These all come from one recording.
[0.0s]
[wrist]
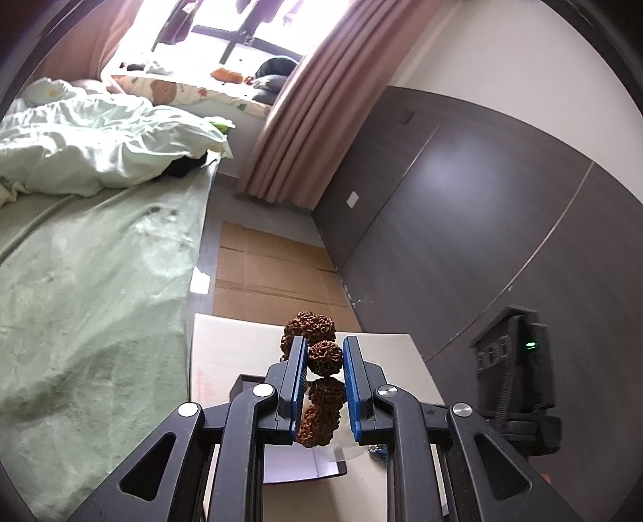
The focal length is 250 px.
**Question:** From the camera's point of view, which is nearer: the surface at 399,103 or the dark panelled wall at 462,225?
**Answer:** The dark panelled wall at 462,225

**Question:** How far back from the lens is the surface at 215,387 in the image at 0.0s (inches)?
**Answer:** 10.0 inches

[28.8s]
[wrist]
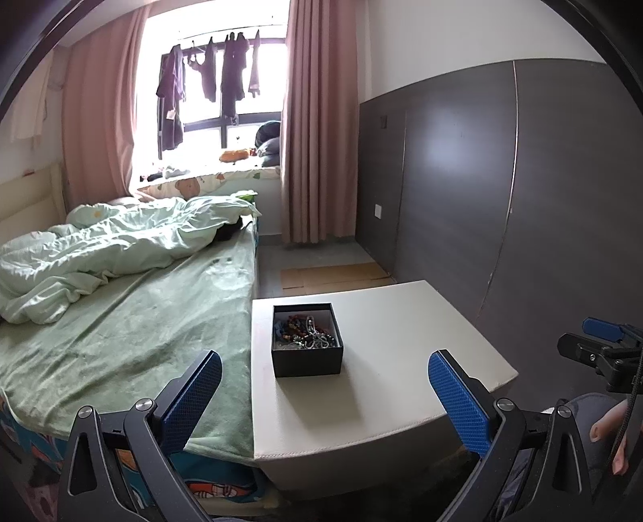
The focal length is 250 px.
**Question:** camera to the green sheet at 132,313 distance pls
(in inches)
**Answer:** 18.4 inches

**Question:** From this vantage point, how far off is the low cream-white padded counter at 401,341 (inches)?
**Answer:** 16.8 inches

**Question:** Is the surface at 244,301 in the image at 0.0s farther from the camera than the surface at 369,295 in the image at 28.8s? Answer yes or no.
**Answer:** Yes

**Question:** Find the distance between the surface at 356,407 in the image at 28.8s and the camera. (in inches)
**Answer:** 12.1 inches

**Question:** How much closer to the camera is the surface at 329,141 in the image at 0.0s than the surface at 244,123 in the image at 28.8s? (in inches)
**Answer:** 30.0 inches

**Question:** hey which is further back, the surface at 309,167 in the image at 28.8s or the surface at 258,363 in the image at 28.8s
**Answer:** The surface at 309,167 in the image at 28.8s

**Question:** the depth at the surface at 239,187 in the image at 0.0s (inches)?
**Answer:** 59.1 inches

